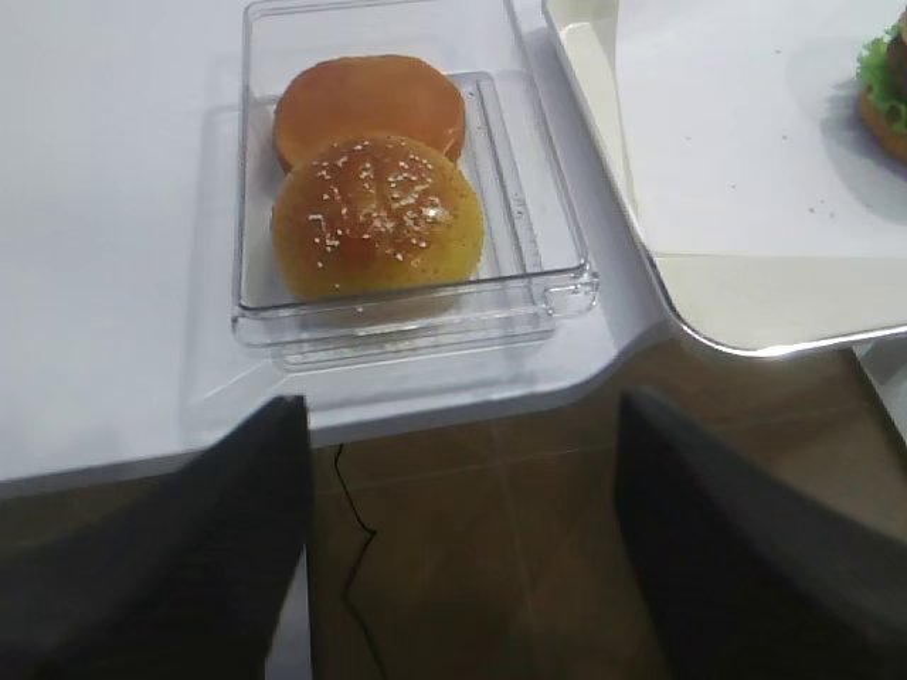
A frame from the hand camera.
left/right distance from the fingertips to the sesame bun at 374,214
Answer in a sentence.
It's 31 millimetres left.
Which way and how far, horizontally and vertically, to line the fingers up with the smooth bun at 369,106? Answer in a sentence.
Shift it 41 millimetres left and 37 millimetres up.
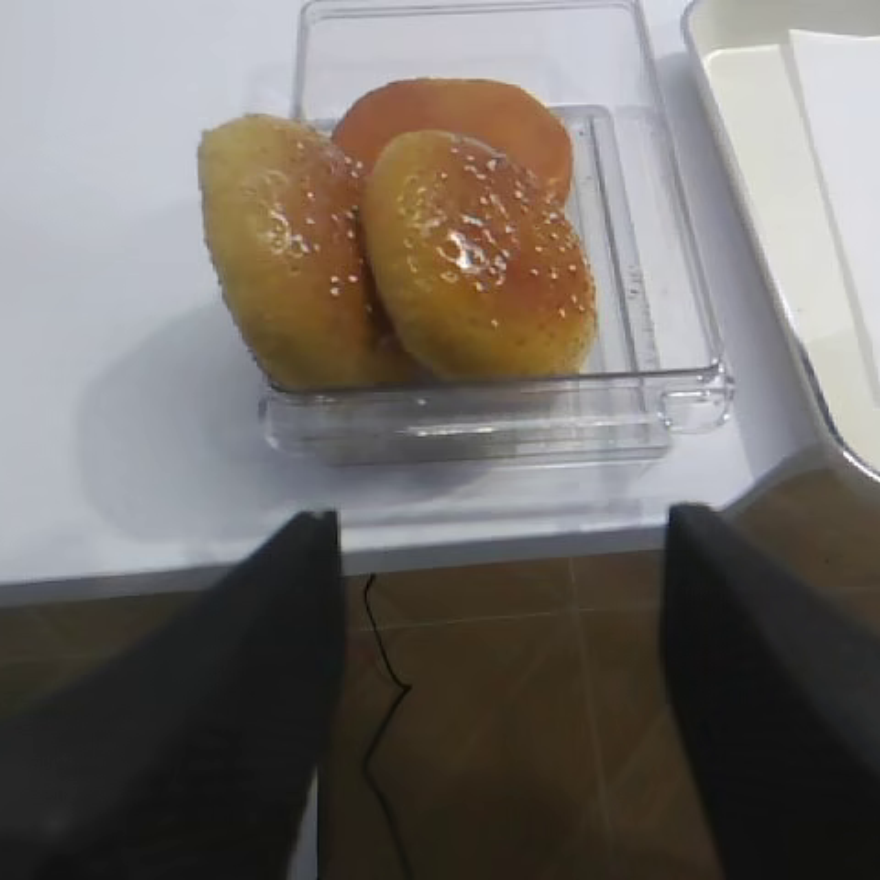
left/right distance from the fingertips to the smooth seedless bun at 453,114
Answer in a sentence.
It's 14 millimetres left.
